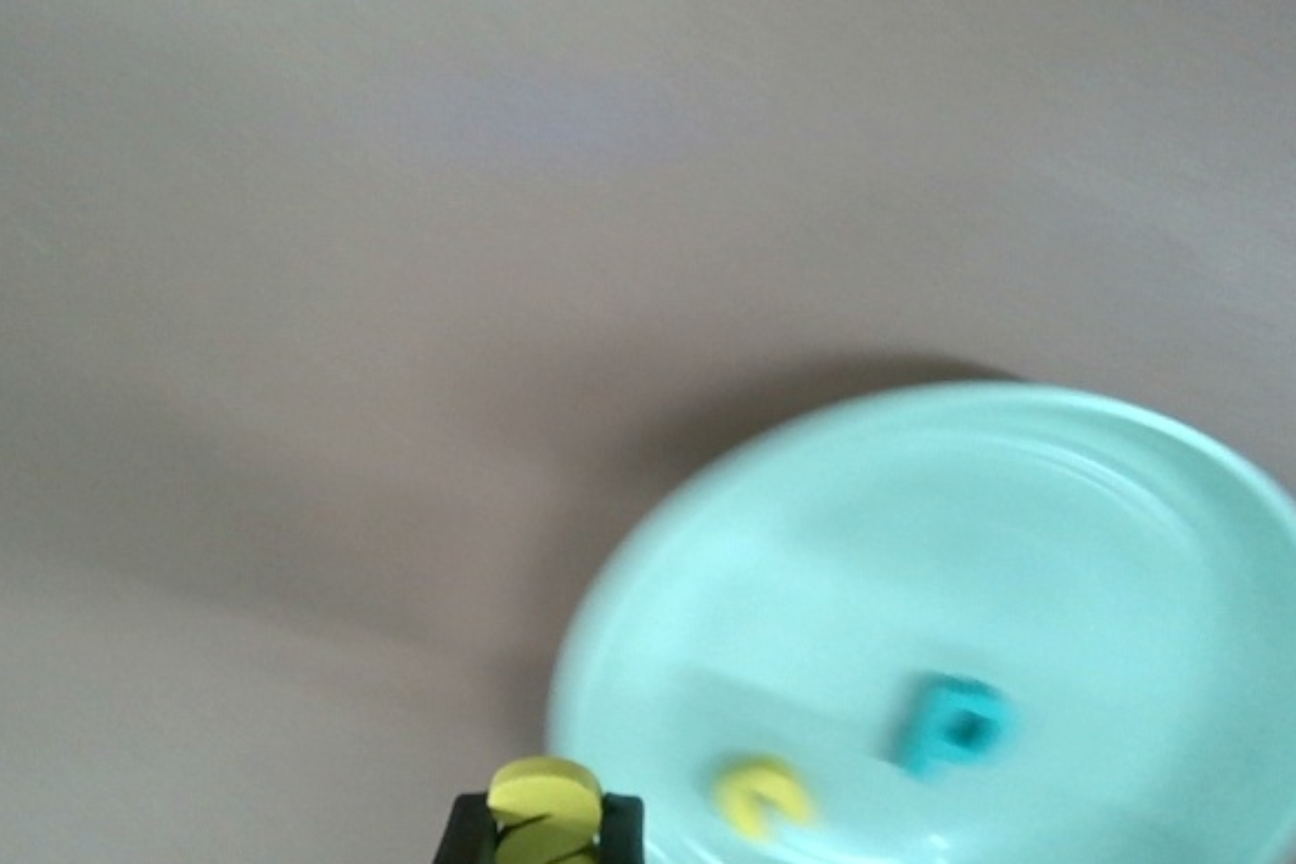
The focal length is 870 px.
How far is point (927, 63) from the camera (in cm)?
18.6
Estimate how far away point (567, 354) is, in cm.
21.4
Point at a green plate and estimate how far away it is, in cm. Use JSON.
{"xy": [1142, 556], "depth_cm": 22.0}
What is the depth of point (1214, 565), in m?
0.215
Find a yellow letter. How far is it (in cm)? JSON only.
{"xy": [545, 829], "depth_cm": 14.8}
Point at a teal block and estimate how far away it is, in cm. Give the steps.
Pixel: (950, 726)
Edge pixels: (915, 714), (992, 751)
Span in the image = √((992 − 915)² + (751 − 714)²) = 85 px
Real span ≈ 2.4 cm
Depth = focal length × real span ÷ span in the image = 870 × 2.4 ÷ 85 = 24.6 cm
